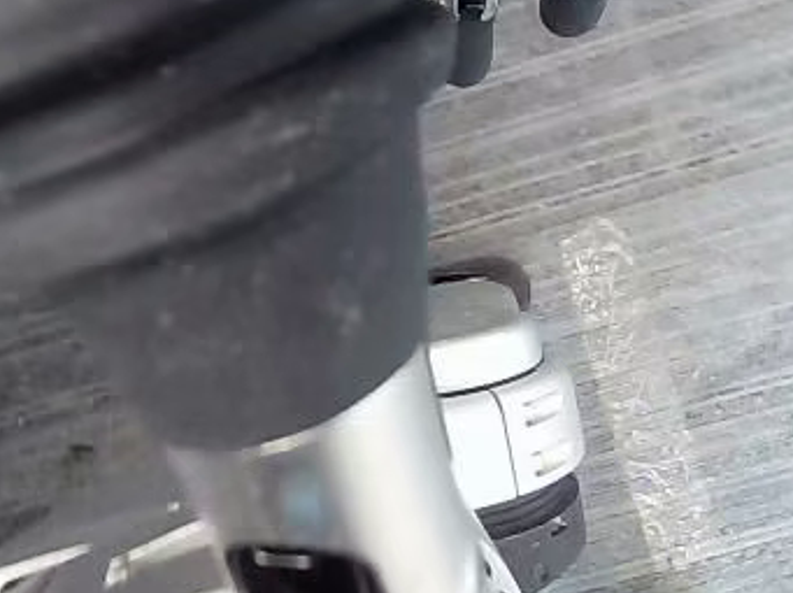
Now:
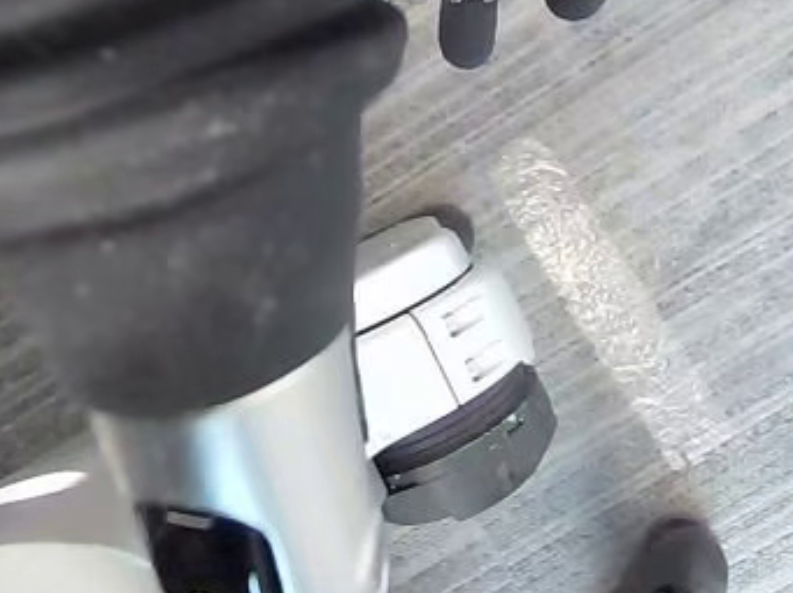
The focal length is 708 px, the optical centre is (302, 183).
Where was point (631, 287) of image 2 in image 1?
[665, 389]
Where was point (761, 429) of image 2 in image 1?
[748, 554]
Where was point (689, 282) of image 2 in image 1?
[721, 400]
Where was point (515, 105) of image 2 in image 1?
[606, 183]
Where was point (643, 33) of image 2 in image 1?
[750, 149]
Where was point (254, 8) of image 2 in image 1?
on the gripper
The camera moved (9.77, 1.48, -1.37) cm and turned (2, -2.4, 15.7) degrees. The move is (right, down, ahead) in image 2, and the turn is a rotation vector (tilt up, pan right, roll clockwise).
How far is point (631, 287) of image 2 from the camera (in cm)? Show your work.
Same point in image 1: (665, 389)
Lens distortion: small
Corrected for the turn = (665, 389) rotated by (-2, 2.4, -15.7) degrees = (754, 307)
Disparity in x = 754 - 631 = 123 px
Pixels from centre = 754 - 302 = 452 px
Depth = (focal length * move right - pixels from centre * move ahead) / disparity = (708 * 9.77 - 452 * (-1.37)) / 123 = (6917.16 - (-619.24)) / 123 = 7536.4 / 123 = 61.3 cm
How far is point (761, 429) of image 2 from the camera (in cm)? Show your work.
Same point in image 1: (748, 554)
Lens distortion: small
Corrected for the turn = (748, 554) rotated by (-2, 2.4, -15.7) degrees = (891, 452)
Disparity in x = 891 - 761 = 130 px
Pixels from centre = 891 - 302 = 589 px
Depth = (focal length * move right - pixels from centre * move ahead) / disparity = (708 * 9.77 - 589 * (-1.37)) / 130 = (6917.16 - (-806.93)) / 130 = 7724.09 / 130 = 59.4 cm
